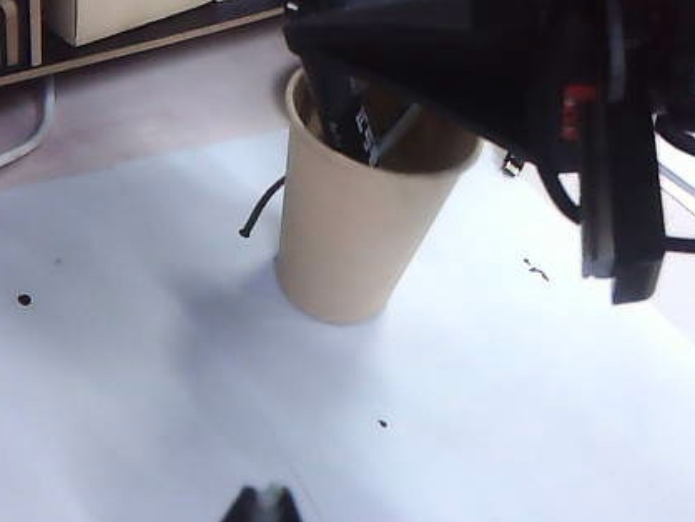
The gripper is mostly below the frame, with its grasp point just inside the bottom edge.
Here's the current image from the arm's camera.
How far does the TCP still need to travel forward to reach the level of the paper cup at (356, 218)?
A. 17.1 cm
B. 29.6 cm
A
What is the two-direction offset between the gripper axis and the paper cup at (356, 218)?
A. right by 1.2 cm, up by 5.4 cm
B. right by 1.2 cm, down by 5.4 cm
B
